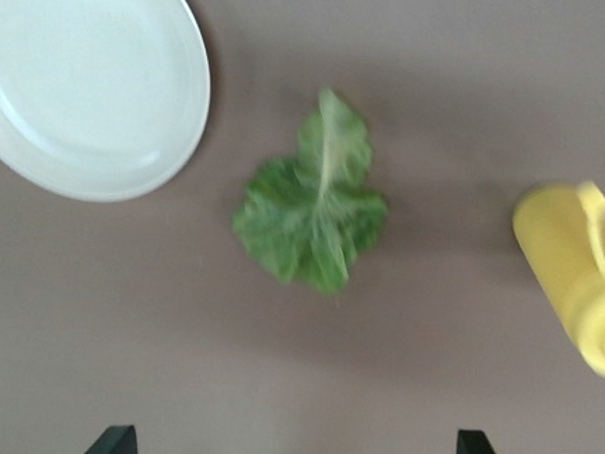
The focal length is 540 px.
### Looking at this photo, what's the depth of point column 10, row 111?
I'd say 17.4in.

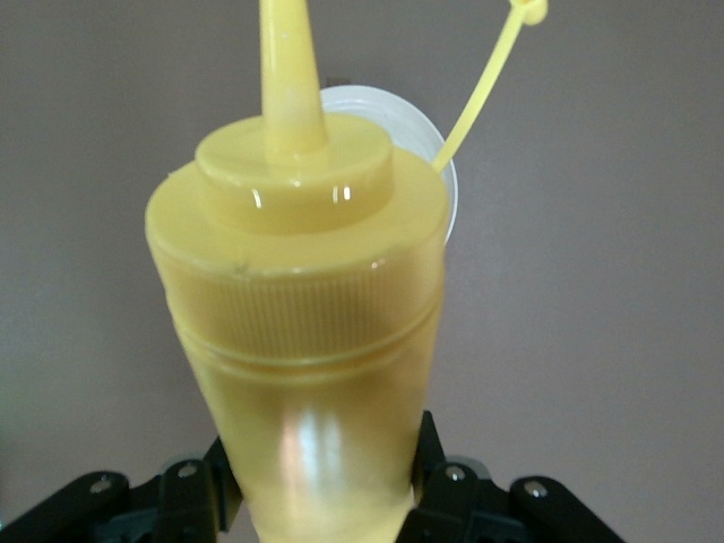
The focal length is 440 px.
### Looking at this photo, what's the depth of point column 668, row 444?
I'd say 16.8in.

